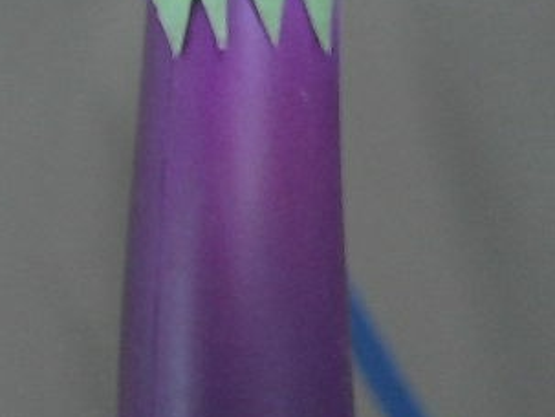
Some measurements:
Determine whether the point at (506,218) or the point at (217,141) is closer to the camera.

the point at (217,141)

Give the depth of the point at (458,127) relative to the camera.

23.0 cm

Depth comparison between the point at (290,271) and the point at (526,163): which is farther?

the point at (526,163)

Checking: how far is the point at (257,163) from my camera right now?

12.7 cm

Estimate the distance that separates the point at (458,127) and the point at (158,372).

12.9 cm

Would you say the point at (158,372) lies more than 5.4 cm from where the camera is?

yep

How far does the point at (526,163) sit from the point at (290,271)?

12.2 cm

